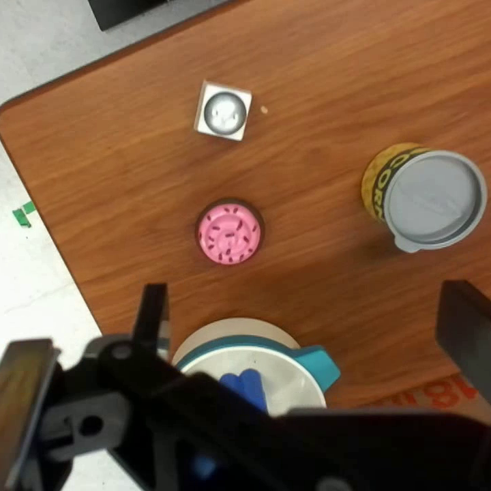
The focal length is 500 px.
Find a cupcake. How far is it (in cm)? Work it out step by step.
Location: (230, 232)
Edge pixels: (222, 203), (237, 264)
Size in the image = √((237 − 222)² + (264 − 203)²) = 63 px
Actual size ≈ 4.5 cm
Distance = focal length × actual size ÷ size in the image = 500 × 4.5 ÷ 63 = 35.7 cm
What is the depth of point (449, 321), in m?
0.16
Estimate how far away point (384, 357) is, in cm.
41.5
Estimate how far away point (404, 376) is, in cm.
42.0
